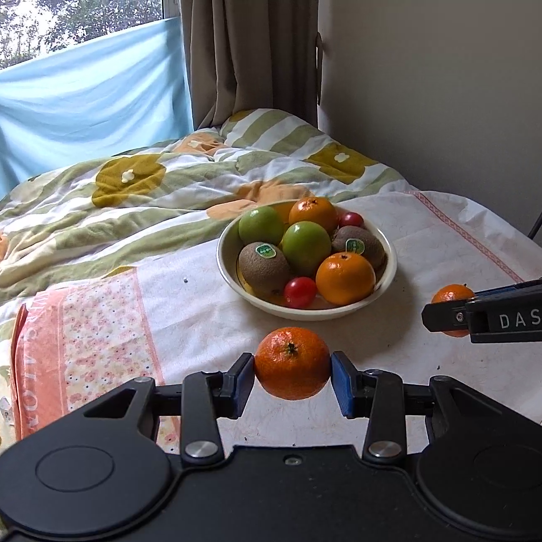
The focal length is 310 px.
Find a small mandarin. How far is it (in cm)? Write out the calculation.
Position in the image: (292, 362)
Edge pixels: (292, 327), (292, 400)
Size in the image = 400 − 327 = 73 px
Actual size ≈ 3.6 cm
Depth = focal length × actual size / size in the image = 310 × 3.6 / 73 = 15.3 cm
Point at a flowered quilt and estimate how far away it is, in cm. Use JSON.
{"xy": [111, 199], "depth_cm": 79.2}
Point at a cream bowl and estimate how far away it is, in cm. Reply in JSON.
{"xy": [387, 267], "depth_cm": 33.1}
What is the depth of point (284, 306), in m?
0.314
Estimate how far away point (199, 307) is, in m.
0.324
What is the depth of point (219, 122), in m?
1.198
